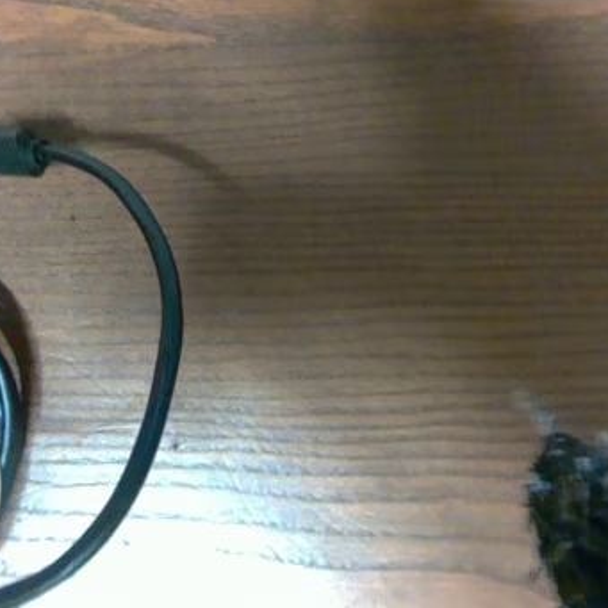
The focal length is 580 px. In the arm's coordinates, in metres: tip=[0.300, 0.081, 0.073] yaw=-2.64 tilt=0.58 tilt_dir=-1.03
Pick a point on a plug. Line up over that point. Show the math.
Plug: at (4, 150)
Going straight down, the gripper lands at: (245, 437)
Gap right in the picture ≈ -0.076 m
Gap up in the picture ≈ 0.088 m
Picture right, in the arm's axes = (cos(yaw), sin(yaw)) = (cos(-2.64), sin(-2.64)) = (-0.877, -0.481)
Picture up, in the arm's axes = (-sin(yaw), cos(yaw)) = (0.481, -0.877)
Move = gap right * picture right + gap up * picture up = -0.076 * (-0.877, -0.481) + 0.088 * (0.481, -0.877) = (0.109, -0.041) m
Goal = tip + move = (0.300, 0.081) + (0.109, -0.041) = (0.409, 0.040) m
Distance to move = sqrt(0.109^2 + (-0.041)^2) = 0.116 m
Lined up before moving (within 0.02 m)? 0.116 >= 0.02, so no
